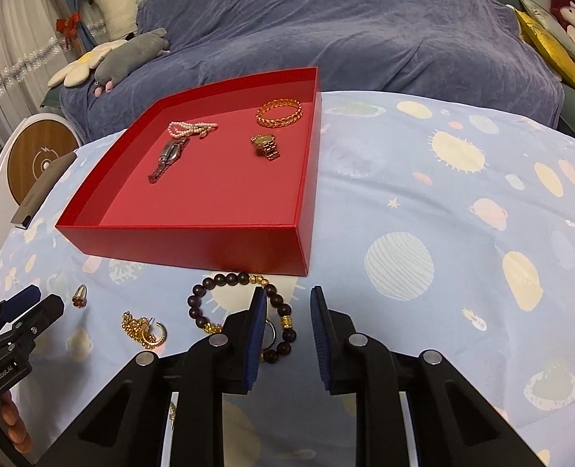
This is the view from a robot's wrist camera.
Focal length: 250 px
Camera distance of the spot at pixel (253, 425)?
4.0 inches
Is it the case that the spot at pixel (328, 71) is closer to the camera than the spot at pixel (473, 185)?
no
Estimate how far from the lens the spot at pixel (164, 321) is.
5.7 inches
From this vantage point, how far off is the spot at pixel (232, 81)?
10.6 inches
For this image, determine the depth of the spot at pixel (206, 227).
4.7 inches
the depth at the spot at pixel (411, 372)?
2.5 inches
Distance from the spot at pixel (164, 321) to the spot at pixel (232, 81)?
11.2 inches
